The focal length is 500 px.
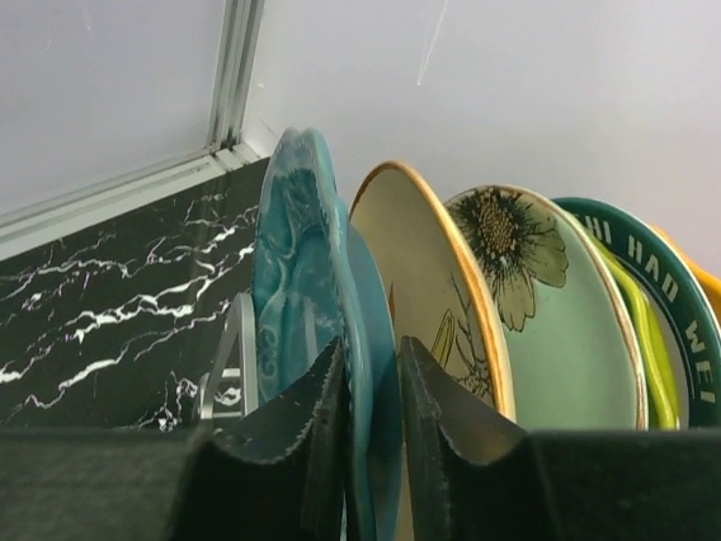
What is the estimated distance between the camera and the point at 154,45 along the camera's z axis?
54.1 centimetres

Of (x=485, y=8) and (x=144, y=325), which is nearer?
(x=485, y=8)

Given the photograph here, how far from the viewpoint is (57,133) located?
53.7cm

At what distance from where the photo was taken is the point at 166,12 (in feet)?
1.721

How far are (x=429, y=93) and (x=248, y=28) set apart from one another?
0.824ft

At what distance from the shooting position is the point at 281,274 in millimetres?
258

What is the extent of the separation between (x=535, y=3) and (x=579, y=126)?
0.104 metres

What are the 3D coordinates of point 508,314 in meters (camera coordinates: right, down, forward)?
(0.069, 0.020, 0.228)

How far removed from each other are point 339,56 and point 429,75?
117 mm

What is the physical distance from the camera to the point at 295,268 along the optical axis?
0.249 meters

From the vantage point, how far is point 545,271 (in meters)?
0.208

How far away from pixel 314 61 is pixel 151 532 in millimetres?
599

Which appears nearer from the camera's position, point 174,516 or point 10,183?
point 174,516

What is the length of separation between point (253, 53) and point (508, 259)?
51.4 centimetres

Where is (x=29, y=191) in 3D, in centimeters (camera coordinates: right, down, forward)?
(-36.3, -8.7, 55.7)

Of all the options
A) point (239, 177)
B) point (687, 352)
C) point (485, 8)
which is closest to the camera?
point (687, 352)

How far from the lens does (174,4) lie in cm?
52.3

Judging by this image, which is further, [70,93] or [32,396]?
[70,93]

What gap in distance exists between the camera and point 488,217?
0.242 metres

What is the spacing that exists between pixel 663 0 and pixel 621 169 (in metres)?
0.123

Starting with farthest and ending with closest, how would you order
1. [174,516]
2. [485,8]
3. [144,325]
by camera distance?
[144,325] → [485,8] → [174,516]

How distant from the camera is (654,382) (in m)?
0.170

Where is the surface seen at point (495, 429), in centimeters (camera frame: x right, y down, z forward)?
(2.1, 2.5, 7.7)
